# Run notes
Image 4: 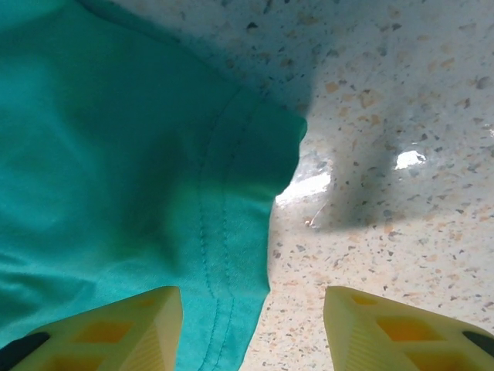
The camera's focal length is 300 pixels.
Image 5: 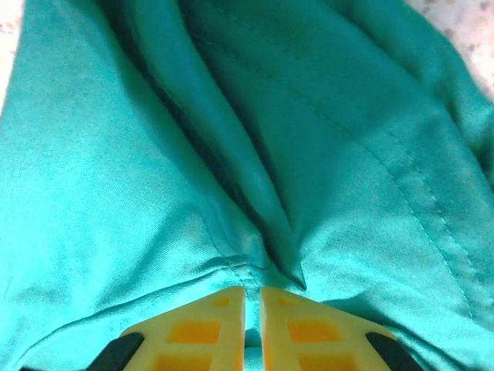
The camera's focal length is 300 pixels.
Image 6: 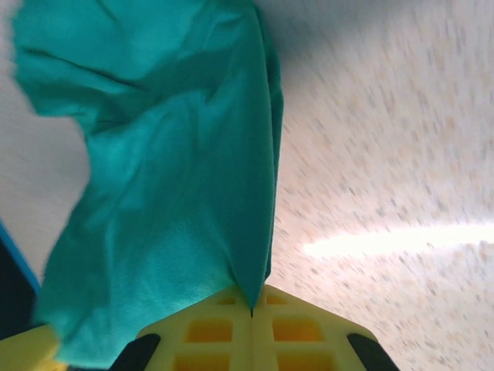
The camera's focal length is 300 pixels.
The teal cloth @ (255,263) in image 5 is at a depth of 10.7 cm.
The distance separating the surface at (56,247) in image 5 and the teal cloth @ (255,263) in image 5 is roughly 8.8 cm.
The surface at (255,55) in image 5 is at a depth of 7.9 cm.
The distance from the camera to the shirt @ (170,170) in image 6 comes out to 21.1 cm.
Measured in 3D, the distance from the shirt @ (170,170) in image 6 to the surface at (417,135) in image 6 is 15.3 cm.
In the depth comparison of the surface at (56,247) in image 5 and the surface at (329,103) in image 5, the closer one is the surface at (329,103) in image 5.
